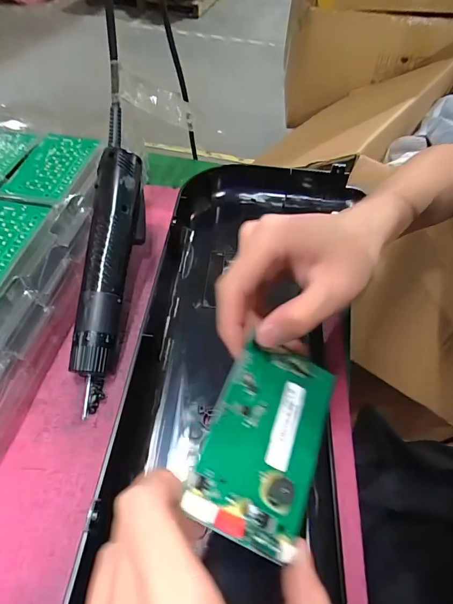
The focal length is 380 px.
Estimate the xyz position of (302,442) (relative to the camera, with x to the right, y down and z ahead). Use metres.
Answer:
(0.043, 0.079, 0.215)

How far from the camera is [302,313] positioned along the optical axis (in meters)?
0.210

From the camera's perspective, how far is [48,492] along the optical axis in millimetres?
252

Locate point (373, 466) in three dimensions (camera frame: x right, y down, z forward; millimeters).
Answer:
(163, 182, 424)

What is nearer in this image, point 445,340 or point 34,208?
point 34,208

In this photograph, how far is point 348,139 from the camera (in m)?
0.608

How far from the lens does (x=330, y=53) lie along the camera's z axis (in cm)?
97.0

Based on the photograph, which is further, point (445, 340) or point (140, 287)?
point (445, 340)

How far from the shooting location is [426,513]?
1.194 feet

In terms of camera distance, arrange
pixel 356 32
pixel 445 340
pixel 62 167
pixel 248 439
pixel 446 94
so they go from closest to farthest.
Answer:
pixel 248 439
pixel 62 167
pixel 445 340
pixel 446 94
pixel 356 32

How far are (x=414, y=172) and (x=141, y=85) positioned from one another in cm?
25.5

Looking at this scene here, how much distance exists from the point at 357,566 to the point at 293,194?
0.359 metres

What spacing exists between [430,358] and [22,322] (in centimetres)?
49.0

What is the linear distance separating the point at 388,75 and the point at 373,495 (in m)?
0.942

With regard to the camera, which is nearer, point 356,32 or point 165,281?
point 165,281

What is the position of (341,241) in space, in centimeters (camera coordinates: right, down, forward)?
(6.8, -3.6, 22.8)

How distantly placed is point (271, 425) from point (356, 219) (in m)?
0.138

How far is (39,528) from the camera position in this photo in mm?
239

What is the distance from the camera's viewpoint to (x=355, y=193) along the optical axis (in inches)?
17.44

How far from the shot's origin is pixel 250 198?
0.449m

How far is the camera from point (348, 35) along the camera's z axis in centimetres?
93.4

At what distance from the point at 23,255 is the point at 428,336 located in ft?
1.597

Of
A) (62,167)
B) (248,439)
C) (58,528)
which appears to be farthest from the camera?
(62,167)
